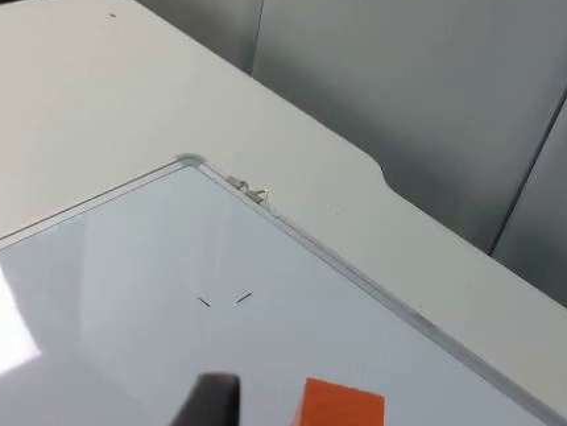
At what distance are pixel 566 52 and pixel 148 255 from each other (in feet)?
1.362

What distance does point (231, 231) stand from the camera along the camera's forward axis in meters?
0.734

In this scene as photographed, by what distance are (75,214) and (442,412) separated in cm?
35.4

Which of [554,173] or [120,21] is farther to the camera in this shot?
[120,21]

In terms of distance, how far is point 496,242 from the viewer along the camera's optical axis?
86.3cm

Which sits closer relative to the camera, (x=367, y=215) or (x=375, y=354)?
(x=375, y=354)

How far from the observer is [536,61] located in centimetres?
75.7

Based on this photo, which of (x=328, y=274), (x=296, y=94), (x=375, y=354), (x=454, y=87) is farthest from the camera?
(x=296, y=94)

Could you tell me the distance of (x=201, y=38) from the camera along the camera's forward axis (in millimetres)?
1085

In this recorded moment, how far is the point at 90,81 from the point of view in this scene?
0.897m

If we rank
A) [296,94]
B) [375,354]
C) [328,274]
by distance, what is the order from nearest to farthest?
[375,354] < [328,274] < [296,94]

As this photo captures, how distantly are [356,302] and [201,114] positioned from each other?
0.312 metres

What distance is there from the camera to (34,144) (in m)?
0.786

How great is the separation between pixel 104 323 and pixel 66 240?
0.333 ft

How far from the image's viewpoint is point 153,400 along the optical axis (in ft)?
1.878

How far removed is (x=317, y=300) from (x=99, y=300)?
0.596 ft

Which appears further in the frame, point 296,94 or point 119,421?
point 296,94

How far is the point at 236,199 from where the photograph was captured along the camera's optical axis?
2.534ft

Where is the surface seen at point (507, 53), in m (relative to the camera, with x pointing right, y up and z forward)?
(0.213, 0.153, 0.775)

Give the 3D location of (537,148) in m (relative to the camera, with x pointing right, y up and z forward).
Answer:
(0.247, 0.063, 0.790)

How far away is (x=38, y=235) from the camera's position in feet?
2.236

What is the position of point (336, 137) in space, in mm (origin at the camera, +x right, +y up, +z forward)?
(60, 85, 906)

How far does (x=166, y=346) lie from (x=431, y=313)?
9.49 inches
